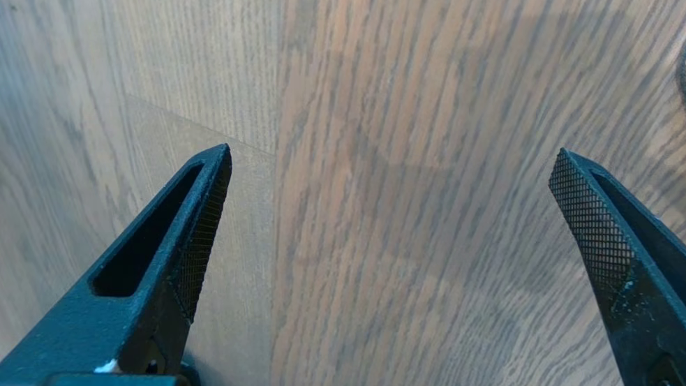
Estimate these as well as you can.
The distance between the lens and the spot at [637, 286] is 82mm.
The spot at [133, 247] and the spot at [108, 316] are 17mm apart.
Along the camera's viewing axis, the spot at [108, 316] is 67mm out.
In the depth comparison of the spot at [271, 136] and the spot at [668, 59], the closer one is the spot at [668, 59].
